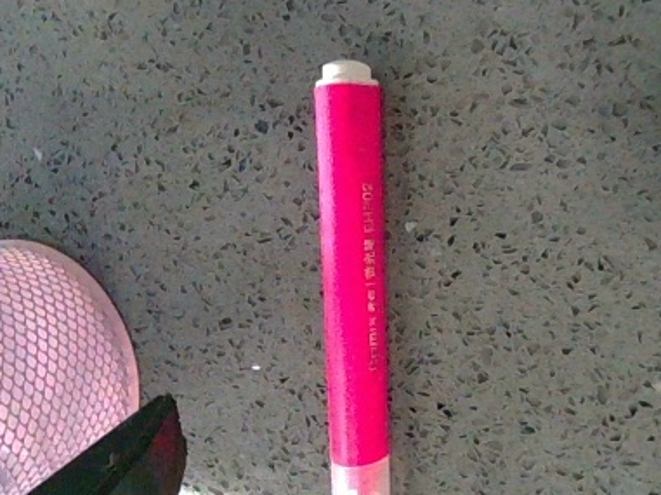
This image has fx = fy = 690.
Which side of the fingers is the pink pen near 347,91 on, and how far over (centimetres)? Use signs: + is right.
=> -1.9
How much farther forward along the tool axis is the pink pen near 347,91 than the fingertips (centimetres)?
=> 8.2
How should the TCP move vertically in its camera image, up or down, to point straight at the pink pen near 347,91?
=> up
